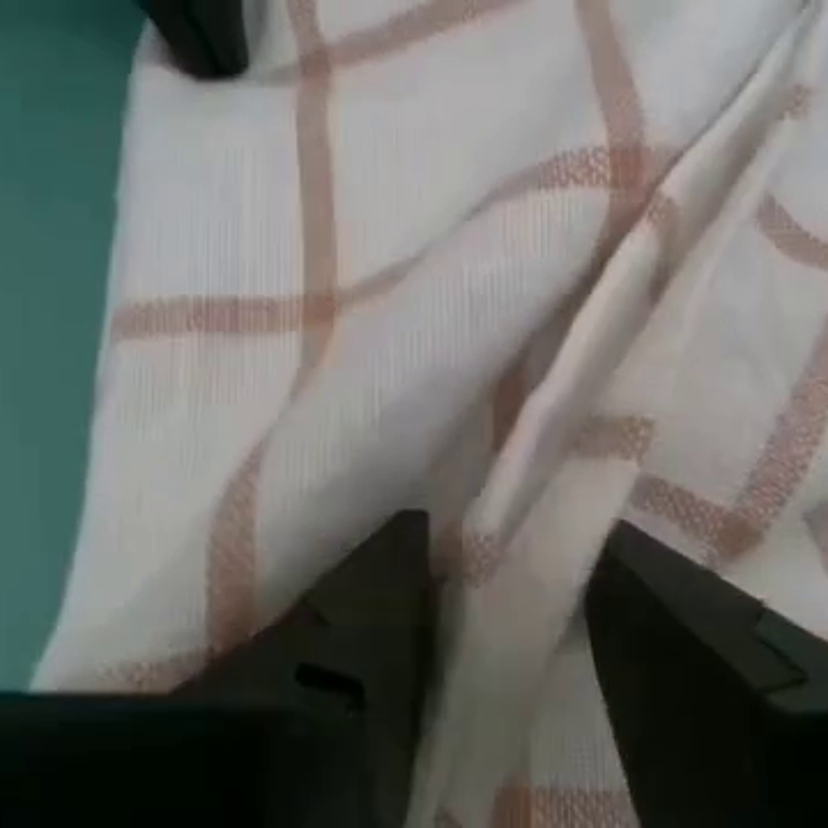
### does the tool need to go right to center on the thin white red-checked towel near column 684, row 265
yes

### How far forward must the end effector still travel before its fingertips draw level with the thin white red-checked towel? Round it.
2 cm

